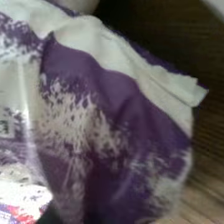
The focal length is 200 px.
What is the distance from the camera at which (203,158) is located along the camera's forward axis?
0.293ft

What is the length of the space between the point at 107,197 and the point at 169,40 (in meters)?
0.067

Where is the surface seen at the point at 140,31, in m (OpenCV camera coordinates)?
(0.013, -0.038, 0.097)

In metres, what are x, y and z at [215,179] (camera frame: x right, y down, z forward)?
(0.042, 0.028, 0.088)

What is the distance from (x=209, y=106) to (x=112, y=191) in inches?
1.99

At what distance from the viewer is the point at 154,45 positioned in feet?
0.307

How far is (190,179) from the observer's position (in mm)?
95

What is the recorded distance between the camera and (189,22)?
0.082 m

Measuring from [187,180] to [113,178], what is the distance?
0.048 m

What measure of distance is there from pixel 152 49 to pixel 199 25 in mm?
21

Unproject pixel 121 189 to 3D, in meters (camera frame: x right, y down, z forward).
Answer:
(0.003, 0.024, 0.062)

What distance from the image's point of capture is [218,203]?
89 mm

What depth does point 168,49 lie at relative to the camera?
0.293ft

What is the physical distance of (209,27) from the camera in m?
0.078

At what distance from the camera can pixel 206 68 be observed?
3.19 inches

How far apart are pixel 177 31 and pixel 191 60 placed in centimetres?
1.3

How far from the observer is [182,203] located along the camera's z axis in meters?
0.101
